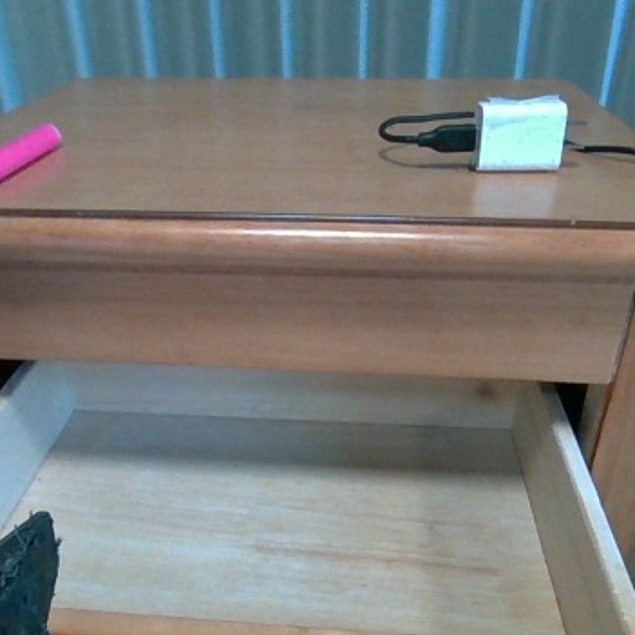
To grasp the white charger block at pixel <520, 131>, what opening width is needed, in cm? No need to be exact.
roughly 5 centimetres
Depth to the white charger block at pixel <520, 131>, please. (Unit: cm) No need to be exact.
Close to 39 centimetres.
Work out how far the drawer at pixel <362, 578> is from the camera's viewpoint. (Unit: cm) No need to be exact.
41 centimetres from the camera.
